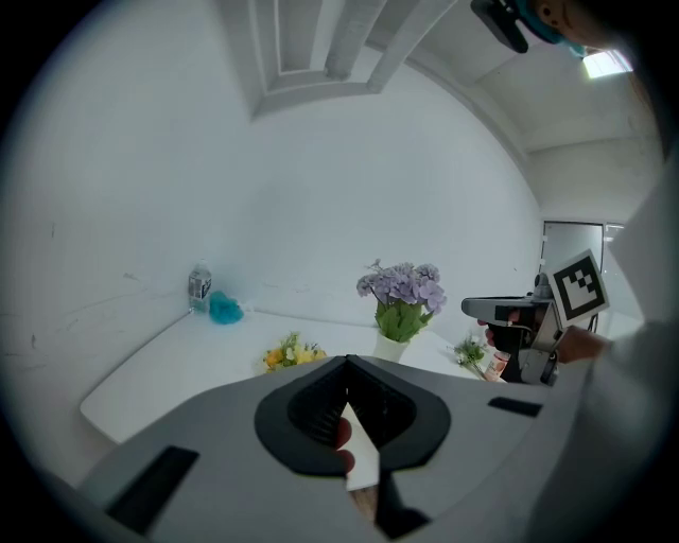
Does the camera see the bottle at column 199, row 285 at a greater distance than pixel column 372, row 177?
no

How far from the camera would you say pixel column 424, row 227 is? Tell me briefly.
That's 766 millimeters.

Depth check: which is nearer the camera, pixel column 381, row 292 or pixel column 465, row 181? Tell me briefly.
That would be pixel column 381, row 292.

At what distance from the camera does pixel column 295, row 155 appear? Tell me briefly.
Depth: 565 millimeters.

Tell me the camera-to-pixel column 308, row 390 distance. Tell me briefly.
That's 65 millimeters.

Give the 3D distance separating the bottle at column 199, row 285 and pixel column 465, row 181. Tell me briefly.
Around 1461 millimeters, point to point.

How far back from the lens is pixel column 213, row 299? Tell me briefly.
487 millimeters.

